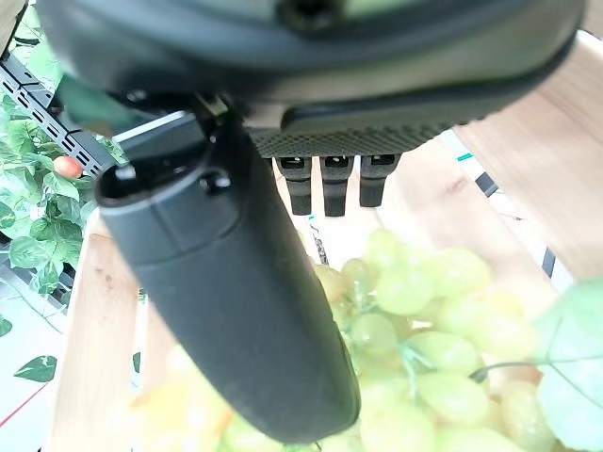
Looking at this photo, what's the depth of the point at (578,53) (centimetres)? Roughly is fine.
13 cm.
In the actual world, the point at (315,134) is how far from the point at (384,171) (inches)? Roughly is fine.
3 in.
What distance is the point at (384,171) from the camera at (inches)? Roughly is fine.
5 in.
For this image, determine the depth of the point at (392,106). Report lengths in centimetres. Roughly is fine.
6 cm.
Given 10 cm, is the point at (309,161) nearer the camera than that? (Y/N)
N.
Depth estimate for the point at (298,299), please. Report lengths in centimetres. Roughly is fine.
7 cm.
